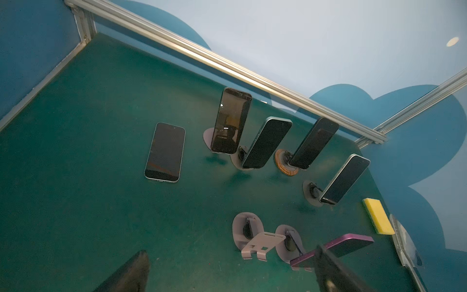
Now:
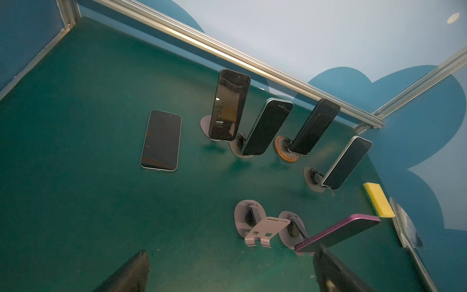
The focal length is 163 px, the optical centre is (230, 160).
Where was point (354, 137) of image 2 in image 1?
[352, 155]
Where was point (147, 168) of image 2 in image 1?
[150, 179]
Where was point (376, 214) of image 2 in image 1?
[375, 231]
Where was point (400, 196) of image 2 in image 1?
[401, 213]
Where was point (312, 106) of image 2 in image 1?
[313, 120]
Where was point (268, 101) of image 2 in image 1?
[267, 120]
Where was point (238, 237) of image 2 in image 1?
[235, 249]
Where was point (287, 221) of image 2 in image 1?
[283, 237]
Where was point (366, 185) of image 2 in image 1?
[366, 200]
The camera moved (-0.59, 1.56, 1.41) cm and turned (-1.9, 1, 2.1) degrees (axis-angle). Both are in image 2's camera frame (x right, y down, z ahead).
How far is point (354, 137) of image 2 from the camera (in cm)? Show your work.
Same point in image 1: (352, 155)
Lens distortion: small
Corrected for the turn = (352, 155) rotated by (1.9, -1, -2.1) degrees = (347, 145)
Parallax in y = 145 - 137 = 8 px, too small to triangulate
Estimated depth ~ 38.5 cm
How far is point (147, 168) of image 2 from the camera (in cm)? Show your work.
Same point in image 1: (150, 179)
Lens distortion: small
Corrected for the turn = (150, 179) rotated by (1.9, -1, -2.1) degrees = (147, 177)
Parallax in y = 177 - 168 = 9 px, too small to triangulate
Estimated depth ~ 32.1 cm
